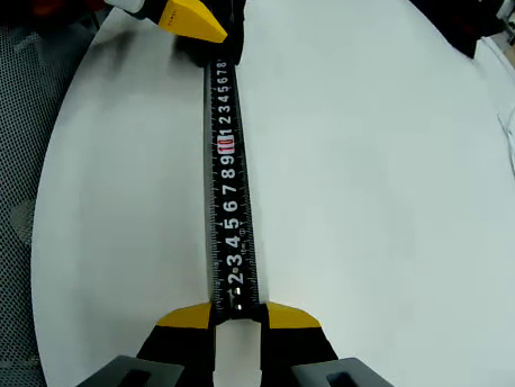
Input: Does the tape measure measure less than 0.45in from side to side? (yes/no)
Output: No.
